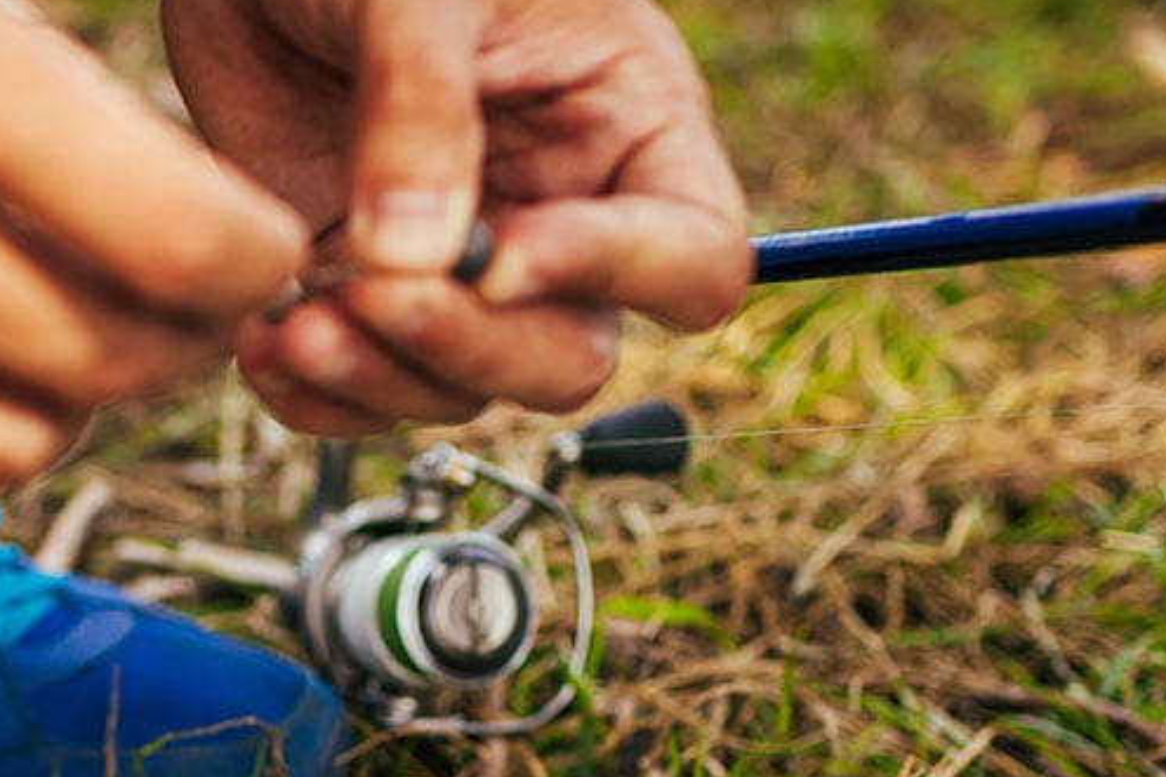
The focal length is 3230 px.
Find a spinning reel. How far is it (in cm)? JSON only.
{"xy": [453, 575], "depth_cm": 86.7}
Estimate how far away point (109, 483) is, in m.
1.055
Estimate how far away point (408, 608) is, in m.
0.864
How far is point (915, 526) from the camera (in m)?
0.991
